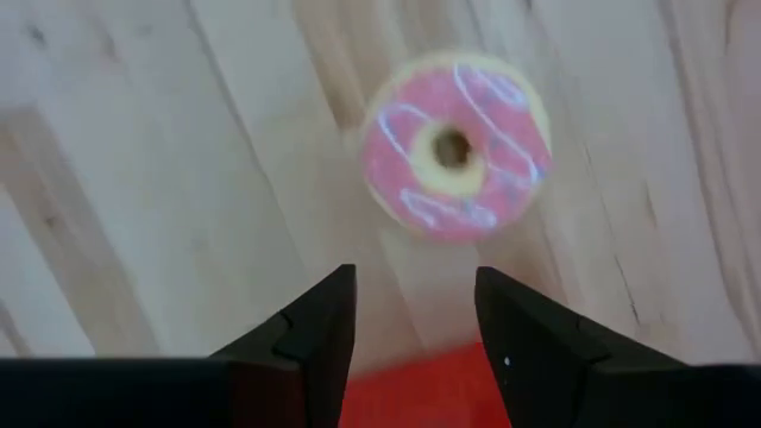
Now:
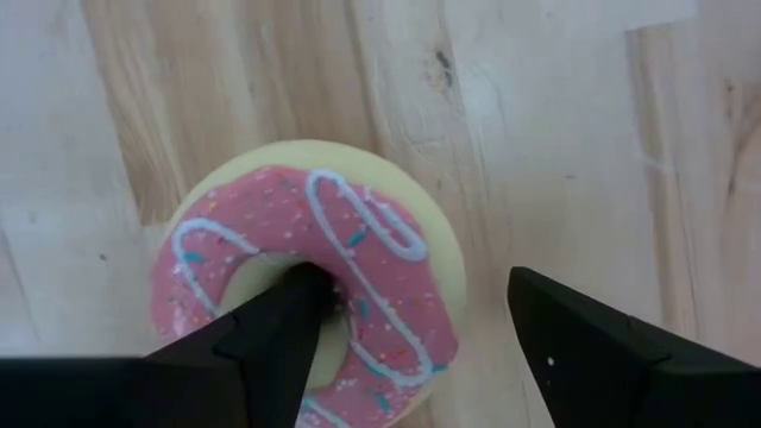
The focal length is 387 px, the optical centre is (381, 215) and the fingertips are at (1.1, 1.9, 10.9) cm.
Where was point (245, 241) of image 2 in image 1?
[422, 113]
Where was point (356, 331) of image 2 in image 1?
[491, 156]
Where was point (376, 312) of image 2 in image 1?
[500, 143]
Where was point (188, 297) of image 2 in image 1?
[392, 151]
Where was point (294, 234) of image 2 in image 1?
[449, 105]
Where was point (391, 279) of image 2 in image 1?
[508, 119]
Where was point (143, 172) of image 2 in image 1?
[331, 95]
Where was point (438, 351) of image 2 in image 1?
[539, 161]
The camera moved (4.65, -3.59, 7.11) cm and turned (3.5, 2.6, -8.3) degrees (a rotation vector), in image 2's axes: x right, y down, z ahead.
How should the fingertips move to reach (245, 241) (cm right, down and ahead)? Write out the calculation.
In image 1: (422, 113)
Lens distortion: small
Without the rotation = (422, 113) rotated by (-3.5, -2.6, 8.3) degrees = (416, 144)
Parallax in x = 416 - 245 = 171 px
Pixels from centre = 416 - 381 = 35 px
Depth = (focal length * move right - pixels from centre * move ahead) / parallax = (387 * 4.65 - 35 * 7.11) / 171 = (1799.55 - 248.85) / 171 = 1550.7 / 171 = 9.1 cm
Right of the camera = (x - centre x) * depth / focal length = (245 - 381) * 9.1 / 387 = -3.2 cm
Down from the camera = (y - centre y) * depth / focal length = (241 - 215) * 9.1 / 387 = 0.6 cm
From the fingertips = (right, down, depth) - fingertips = (-3.2, 0.6, 9.1) - (1.1, 1.9, 10.9) = (-4.3, -1.3, -1.8) cm
Is that point where the fingertips would close? maybe
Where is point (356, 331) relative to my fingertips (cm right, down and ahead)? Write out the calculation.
In image 1: (491, 156)
Lens distortion: small
Without the rotation = (491, 156) rotated by (-3.5, -2.6, 8.3) degrees = (477, 195)
Parallax in y = 195 - 331 = -136 px
Pixels from centre = 195 - 215 = -20 px
Depth = (focal length * move down - pixels from centre * move ahead) / parallax = (387 * (-3.59) - (-20) * 7.11) / (-136) = (-1389.33 - (-142.2)) / (-136) = -1247.13 / (-136) = 9.2 cm
Right of the camera = (x - centre x) * depth / focal length = (356 - 381) * 9.2 / 387 = -0.6 cm
Down from the camera = (y - centre y) * depth / focal length = (331 - 215) * 9.2 / 387 = 2.8 cm
From the fingertips = (right, down, depth) - fingertips = (-0.6, 2.8, 9.2) - (1.1, 1.9, 10.9) = (-1.7, 0.9, -1.7) cm
Is that point where the fingertips would close? yes
